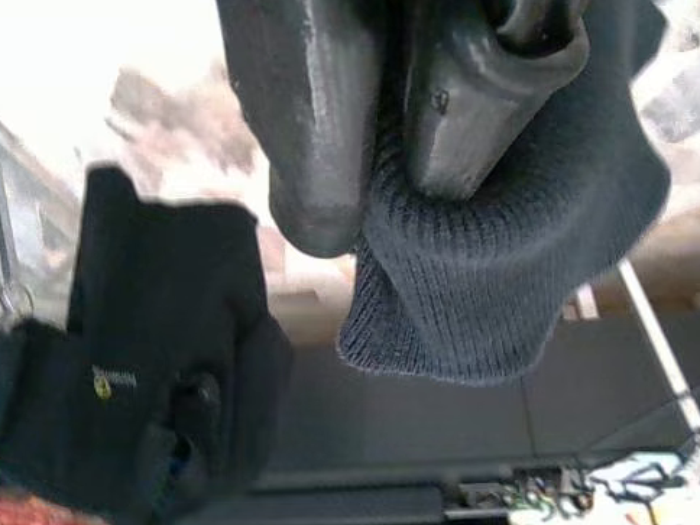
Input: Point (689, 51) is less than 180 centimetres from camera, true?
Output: yes
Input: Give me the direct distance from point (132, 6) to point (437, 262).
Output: roughly 993 millimetres
